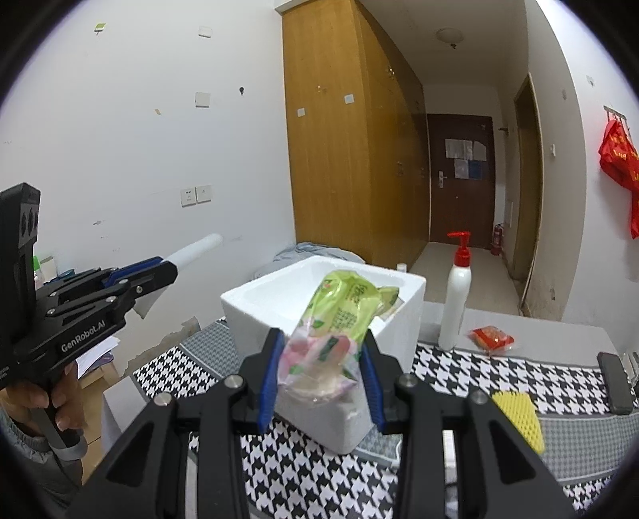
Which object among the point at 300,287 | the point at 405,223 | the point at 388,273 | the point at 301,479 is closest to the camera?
the point at 301,479

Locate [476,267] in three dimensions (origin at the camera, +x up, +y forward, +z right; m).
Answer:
(0.050, 2.539, 1.893)

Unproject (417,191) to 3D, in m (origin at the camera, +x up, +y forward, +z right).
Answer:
(0.923, 2.538, 1.108)

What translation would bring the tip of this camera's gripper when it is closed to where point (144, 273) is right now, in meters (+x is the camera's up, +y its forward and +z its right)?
(0.035, 0.015, -0.128)

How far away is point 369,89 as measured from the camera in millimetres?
1198

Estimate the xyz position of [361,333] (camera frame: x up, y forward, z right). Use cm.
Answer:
(-2.8, 10.8, 1.9)

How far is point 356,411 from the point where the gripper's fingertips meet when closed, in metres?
0.112

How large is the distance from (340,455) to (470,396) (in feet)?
0.767

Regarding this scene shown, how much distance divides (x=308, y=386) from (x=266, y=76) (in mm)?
1795

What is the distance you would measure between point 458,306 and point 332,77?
60.55 inches

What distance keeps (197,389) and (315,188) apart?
1.454 metres

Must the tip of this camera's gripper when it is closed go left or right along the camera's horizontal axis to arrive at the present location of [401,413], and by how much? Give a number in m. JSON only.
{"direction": "right", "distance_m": 0.025}

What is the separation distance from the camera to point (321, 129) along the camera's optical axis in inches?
54.04

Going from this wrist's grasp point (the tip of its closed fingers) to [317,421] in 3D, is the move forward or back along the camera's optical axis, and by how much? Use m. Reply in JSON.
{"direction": "forward", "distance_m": 0.085}

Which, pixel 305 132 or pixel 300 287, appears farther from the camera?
pixel 305 132

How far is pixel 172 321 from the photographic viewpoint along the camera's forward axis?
105.3 cm

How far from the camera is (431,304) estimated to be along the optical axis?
0.512m

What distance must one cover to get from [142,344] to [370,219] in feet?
4.705

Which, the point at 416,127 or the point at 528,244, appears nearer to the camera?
the point at 528,244

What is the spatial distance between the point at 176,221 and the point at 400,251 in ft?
5.923

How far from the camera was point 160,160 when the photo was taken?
2.814 ft

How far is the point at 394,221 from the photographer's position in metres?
1.867

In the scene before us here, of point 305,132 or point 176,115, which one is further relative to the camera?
point 305,132

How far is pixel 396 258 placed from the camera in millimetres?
2058

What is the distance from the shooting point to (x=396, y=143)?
1.731 m

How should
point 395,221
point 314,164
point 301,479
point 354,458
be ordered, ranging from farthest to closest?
1. point 395,221
2. point 314,164
3. point 354,458
4. point 301,479

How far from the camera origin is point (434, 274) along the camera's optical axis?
248.0 cm
